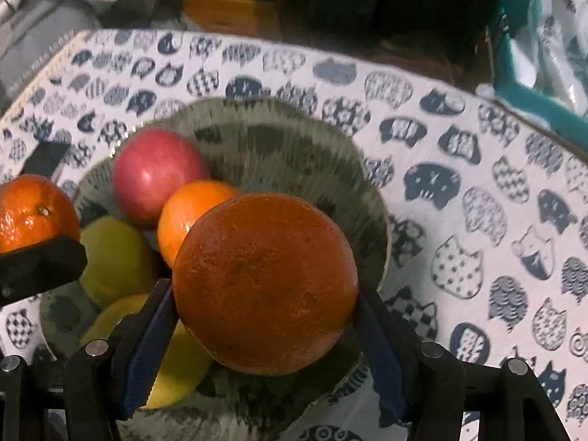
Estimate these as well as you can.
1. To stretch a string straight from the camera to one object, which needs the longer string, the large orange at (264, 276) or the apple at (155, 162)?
The apple.
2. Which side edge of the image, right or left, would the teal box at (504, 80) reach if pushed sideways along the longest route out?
Left.
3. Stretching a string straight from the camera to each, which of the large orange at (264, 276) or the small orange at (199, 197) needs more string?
The small orange.
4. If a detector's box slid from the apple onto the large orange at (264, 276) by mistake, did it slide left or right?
Right.
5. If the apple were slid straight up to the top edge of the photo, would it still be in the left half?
Yes.
